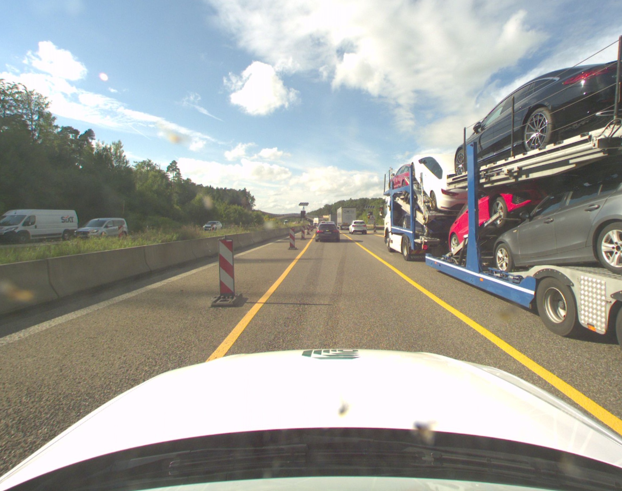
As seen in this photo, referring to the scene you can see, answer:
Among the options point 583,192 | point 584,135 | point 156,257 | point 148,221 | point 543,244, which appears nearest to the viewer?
point 584,135

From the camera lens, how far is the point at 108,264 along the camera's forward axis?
898 cm

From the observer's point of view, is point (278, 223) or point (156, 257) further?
point (278, 223)

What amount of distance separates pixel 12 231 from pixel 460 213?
28101 millimetres

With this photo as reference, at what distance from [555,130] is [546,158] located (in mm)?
570

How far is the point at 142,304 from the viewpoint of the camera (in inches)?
261

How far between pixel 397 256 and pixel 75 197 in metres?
38.2

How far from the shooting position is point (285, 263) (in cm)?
1252

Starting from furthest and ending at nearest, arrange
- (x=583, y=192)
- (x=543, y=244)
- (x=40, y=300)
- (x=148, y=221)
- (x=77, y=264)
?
(x=148, y=221), (x=77, y=264), (x=40, y=300), (x=543, y=244), (x=583, y=192)

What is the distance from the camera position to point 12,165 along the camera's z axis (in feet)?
98.5

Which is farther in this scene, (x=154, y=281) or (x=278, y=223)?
(x=278, y=223)

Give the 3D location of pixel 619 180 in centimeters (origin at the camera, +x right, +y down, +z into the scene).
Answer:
(379, -79, 400)

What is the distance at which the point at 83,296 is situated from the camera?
24.5 ft

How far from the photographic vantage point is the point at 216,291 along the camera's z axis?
22.0 ft

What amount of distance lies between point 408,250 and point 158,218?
6143cm

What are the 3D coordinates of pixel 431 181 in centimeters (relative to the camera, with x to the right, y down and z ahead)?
(397, -210, 1097)

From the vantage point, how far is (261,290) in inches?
305

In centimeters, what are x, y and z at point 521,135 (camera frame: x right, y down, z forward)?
(343, -177, 532)

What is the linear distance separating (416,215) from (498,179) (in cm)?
548

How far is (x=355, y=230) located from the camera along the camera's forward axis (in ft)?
131

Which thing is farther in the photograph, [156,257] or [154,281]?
[156,257]

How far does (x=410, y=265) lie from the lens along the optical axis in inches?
467

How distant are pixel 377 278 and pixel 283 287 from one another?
8.84 ft
